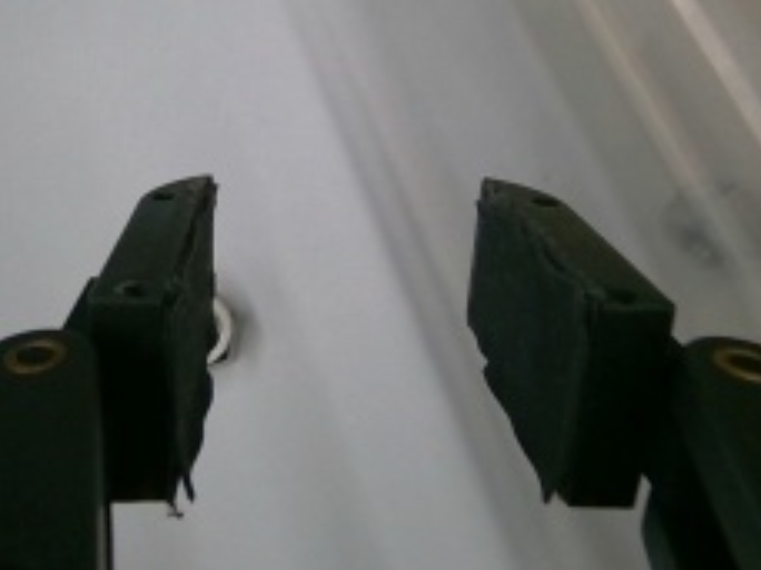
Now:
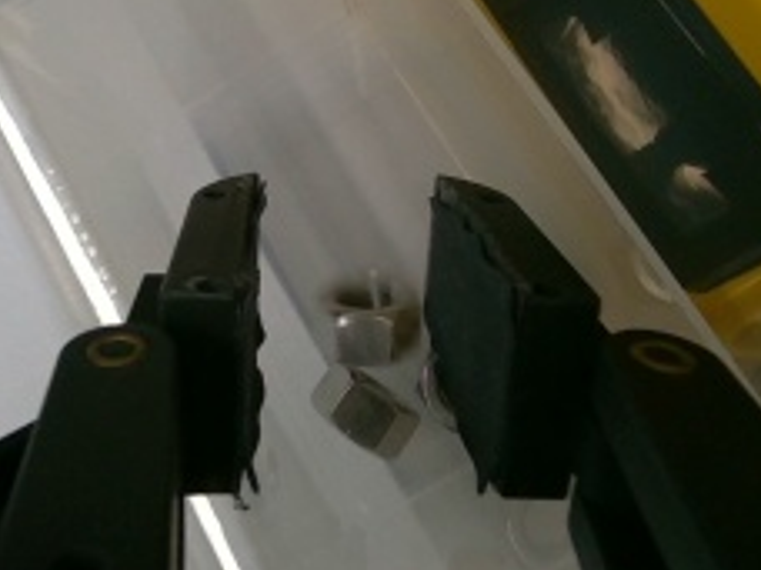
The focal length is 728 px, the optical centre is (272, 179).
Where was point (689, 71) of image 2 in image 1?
out of view
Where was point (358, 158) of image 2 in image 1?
[671, 32]
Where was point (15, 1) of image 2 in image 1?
out of view
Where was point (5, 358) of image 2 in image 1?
[283, 176]
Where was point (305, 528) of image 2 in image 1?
hidden
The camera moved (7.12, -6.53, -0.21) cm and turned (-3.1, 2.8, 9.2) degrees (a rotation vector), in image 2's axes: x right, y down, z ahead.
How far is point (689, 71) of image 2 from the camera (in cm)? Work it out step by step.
Match in image 1: out of view, so can't triangulate
Estimated depth ≈ 19.3 cm
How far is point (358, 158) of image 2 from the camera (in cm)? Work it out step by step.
Match in image 1: (671, 32)
Lens distortion: small
With the camera's turn undone = (671, 32) rotated by (3.1, -2.8, -9.2) degrees = (600, -64)
Disparity in x = 600 - 358 = 242 px
Pixels from centre = 600 - 272 = 328 px
Depth = (focal length × move right - pixels from centre × move ahead) / disparity = (728 × 7.12 - 328 × (-0.21)) / 242 = (5183.36 - (-68.88)) / 242 = 5252.24 / 242 = 21.7 cm
